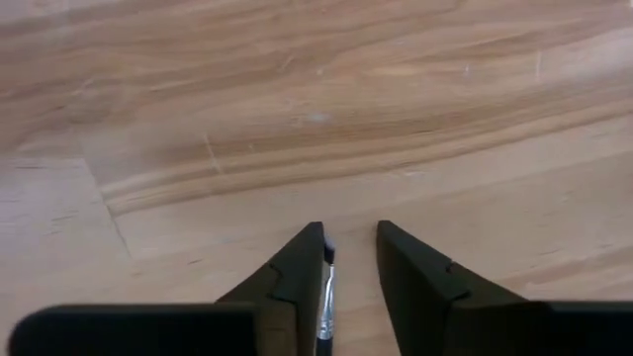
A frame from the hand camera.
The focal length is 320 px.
The camera sees the spot at pixel column 139, row 124 at a depth of 85 mm.
Along the camera's viewing axis, the spot at pixel column 234, row 57 is 82 mm out.
Looking through the camera, the spot at pixel column 493, row 266 is about 103 mm away.
Measured point to point, the spot at pixel column 581, row 155 and the spot at pixel column 139, row 124 are 125 mm apart.
The distance between the camera and the spot at pixel column 430, row 34 comes out to 82 mm.
In this image, the depth of the spot at pixel column 94, row 113 is roughly 84 mm.
The distance from the spot at pixel column 538, row 191 to the spot at pixel column 493, row 266 is 28 mm.
The spot at pixel column 538, row 191 lies at roughly 96 mm from the camera.
